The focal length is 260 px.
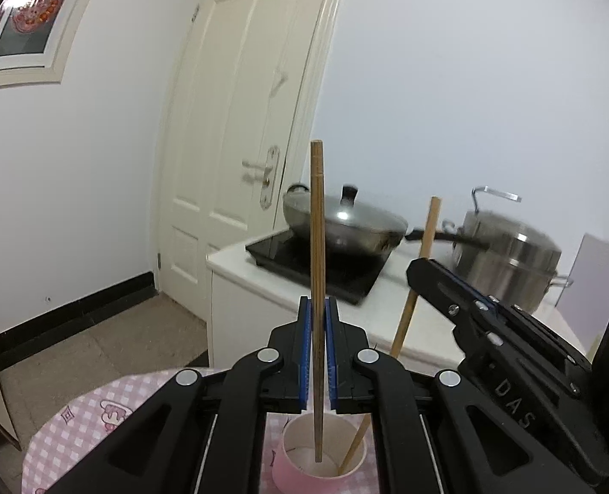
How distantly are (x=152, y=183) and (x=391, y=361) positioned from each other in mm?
1669

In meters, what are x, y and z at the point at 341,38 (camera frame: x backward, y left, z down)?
(-0.732, -0.123, -0.754)

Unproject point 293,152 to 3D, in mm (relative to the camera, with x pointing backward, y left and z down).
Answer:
(-925, 42, -343)

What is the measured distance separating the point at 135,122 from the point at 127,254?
786 mm

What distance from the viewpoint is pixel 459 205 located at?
28.40 inches

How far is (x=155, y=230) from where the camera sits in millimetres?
1457

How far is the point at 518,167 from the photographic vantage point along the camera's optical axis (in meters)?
0.595

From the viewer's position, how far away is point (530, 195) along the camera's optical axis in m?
0.595

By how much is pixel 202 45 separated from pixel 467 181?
1.383 m

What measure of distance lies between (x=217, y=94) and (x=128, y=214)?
864 mm

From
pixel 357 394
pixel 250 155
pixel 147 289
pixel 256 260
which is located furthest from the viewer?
pixel 147 289

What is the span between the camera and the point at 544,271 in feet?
1.258

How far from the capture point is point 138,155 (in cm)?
123.0

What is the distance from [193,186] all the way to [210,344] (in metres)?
0.864

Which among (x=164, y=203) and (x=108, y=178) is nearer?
(x=108, y=178)

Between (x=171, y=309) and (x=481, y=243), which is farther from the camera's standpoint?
(x=171, y=309)

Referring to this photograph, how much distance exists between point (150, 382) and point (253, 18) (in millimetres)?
1350

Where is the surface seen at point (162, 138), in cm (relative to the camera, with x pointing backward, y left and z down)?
(-126.4, 82.3, -60.7)

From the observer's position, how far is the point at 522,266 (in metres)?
0.408

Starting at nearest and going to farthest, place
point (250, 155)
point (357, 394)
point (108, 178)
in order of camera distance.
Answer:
point (357, 394) < point (250, 155) < point (108, 178)

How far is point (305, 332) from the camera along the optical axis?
92 mm

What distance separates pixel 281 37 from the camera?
82.3 centimetres

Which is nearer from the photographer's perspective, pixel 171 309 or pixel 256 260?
pixel 256 260
